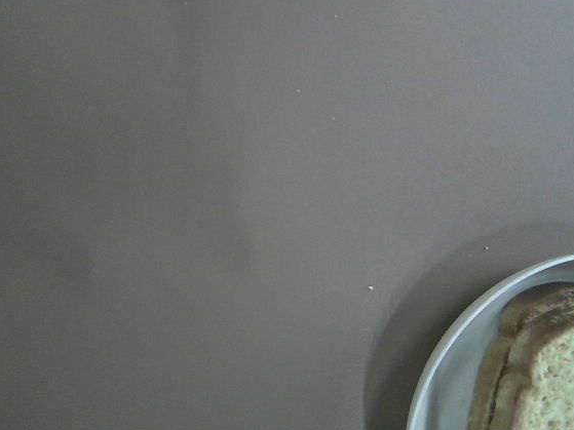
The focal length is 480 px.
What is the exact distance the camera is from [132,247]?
22.7cm

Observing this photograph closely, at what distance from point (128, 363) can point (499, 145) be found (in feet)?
0.720

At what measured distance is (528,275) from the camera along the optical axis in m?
0.234

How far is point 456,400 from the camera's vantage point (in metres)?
0.254

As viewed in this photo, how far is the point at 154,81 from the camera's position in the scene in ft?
0.716

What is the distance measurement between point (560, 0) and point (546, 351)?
0.588 ft

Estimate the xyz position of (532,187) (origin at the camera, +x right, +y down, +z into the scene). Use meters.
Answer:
(0.134, -0.015, 0.258)

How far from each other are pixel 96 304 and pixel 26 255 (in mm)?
38

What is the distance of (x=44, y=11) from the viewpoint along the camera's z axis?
0.679 feet

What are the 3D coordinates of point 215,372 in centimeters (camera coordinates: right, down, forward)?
(-3.6, 7.9, 24.2)

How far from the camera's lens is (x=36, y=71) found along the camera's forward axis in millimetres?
210

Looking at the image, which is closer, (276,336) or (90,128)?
(90,128)

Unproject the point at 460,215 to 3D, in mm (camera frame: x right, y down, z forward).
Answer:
(92, 0, 253)

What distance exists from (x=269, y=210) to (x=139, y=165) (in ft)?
0.213

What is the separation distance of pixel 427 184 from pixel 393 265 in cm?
4.6

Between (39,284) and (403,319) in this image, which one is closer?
(39,284)

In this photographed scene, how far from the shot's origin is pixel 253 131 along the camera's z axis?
229 millimetres

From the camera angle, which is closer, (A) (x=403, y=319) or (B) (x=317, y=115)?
(B) (x=317, y=115)

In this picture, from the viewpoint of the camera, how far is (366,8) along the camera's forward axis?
23.0cm

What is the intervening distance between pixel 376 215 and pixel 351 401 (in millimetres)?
101

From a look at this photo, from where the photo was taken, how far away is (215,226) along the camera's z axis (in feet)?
0.761
